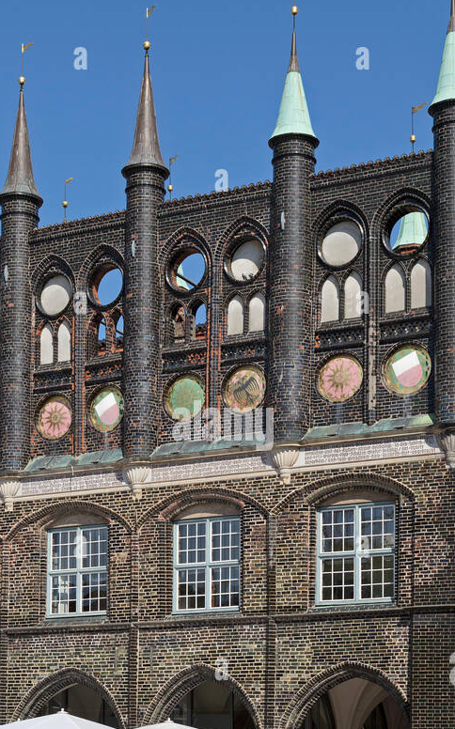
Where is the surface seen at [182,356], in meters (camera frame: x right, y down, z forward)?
(-1.16, -0.21, 42.26)

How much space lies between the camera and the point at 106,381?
143 ft

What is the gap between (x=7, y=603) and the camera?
43532 millimetres

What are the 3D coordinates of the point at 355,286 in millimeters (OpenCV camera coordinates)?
(3156, -1902, 40154)

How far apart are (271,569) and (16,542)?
8238 millimetres

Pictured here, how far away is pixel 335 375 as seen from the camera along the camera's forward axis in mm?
39981

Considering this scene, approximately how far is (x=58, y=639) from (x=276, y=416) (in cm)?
855

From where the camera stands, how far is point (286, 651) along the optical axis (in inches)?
1521

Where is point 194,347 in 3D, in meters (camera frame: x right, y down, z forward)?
(-0.86, -0.45, 41.99)

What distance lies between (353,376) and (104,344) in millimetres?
7832

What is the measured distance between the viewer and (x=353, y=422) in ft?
129

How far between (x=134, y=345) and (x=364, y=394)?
6585 millimetres

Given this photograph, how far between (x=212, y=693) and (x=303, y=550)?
625 centimetres

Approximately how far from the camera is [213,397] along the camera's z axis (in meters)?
41.5

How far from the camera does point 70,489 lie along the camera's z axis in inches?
1695

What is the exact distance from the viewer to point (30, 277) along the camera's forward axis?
4539cm

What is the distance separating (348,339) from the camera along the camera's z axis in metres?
39.9

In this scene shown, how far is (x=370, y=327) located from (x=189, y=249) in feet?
20.1
